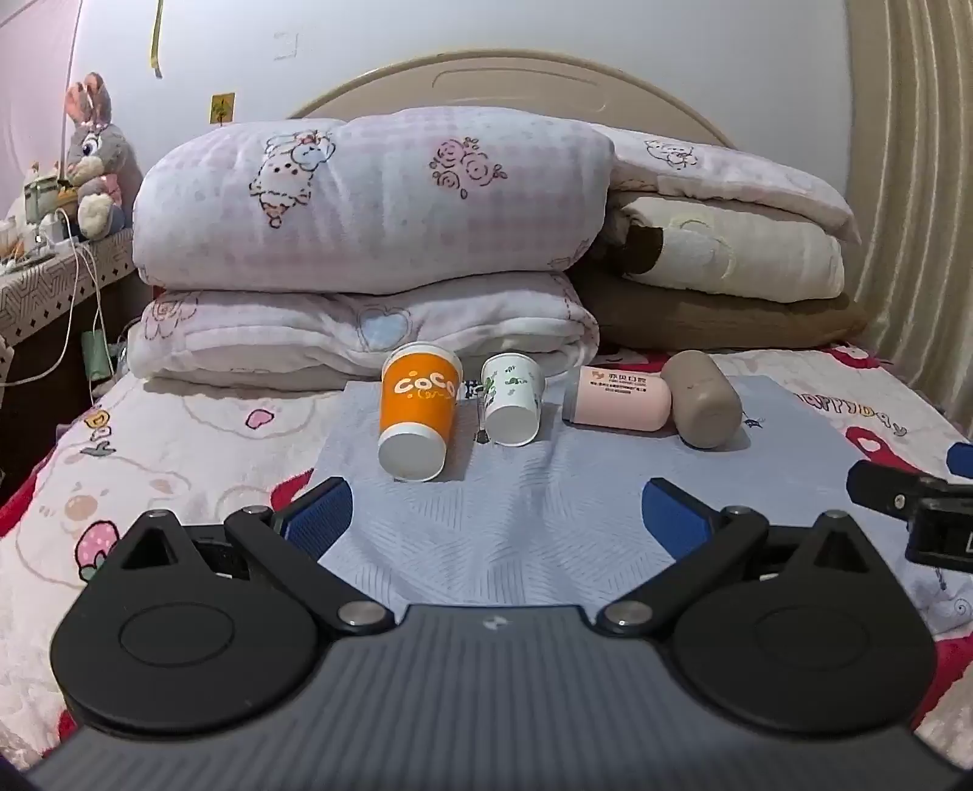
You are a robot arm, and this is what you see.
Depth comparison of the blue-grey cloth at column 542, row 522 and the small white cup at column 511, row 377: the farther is the small white cup.
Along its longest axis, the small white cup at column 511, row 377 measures 9.8 cm.
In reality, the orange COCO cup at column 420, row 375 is 6.9 cm wide.
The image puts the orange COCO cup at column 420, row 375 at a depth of 42.9 cm.
